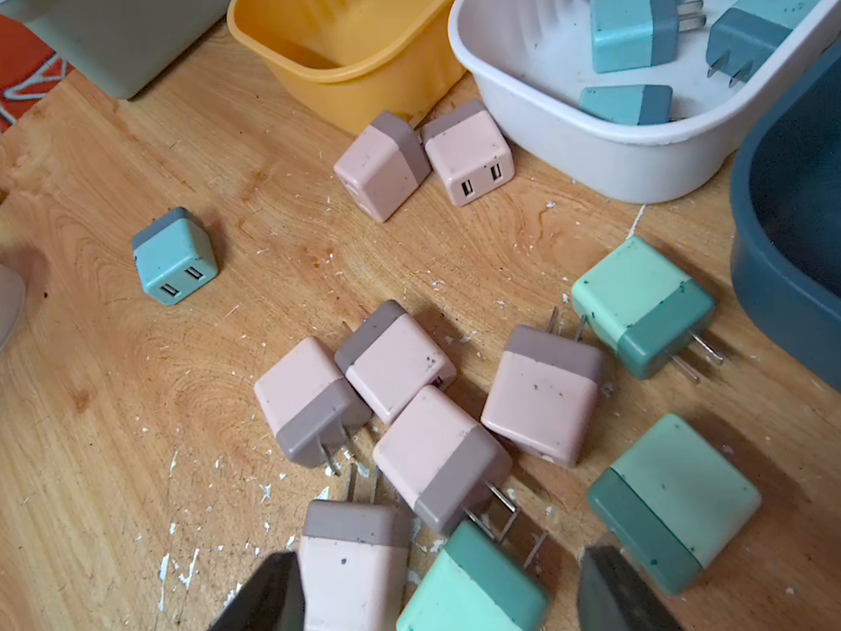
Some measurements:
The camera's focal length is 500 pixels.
### For horizontal alignment with the stationary gripper, must the mint green plug be moved to the left?
Yes.

### Would the gripper's fingertips be past the mint green plug after a 10 centimetres push forward?
Yes.

